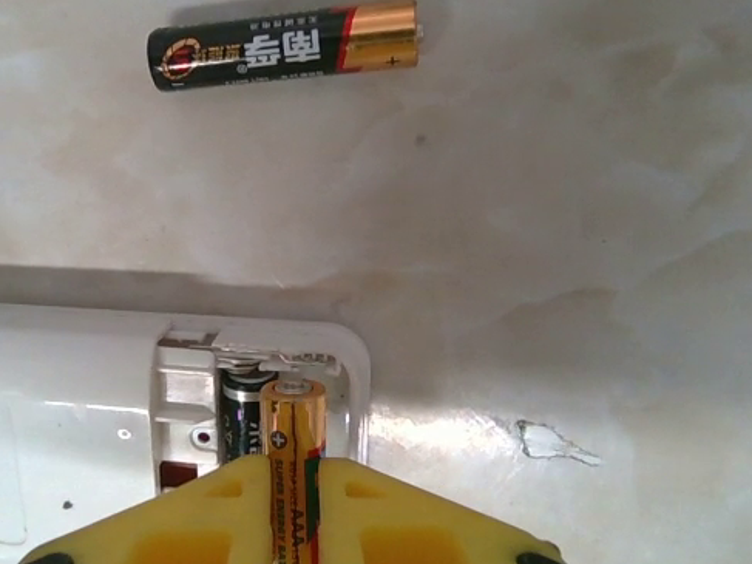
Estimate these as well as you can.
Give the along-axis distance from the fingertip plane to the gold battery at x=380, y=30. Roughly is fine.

3 cm

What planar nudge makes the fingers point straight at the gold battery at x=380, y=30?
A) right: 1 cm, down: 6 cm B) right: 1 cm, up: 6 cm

B

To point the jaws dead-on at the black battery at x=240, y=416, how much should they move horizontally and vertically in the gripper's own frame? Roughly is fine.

left: 1 cm, up: 0 cm

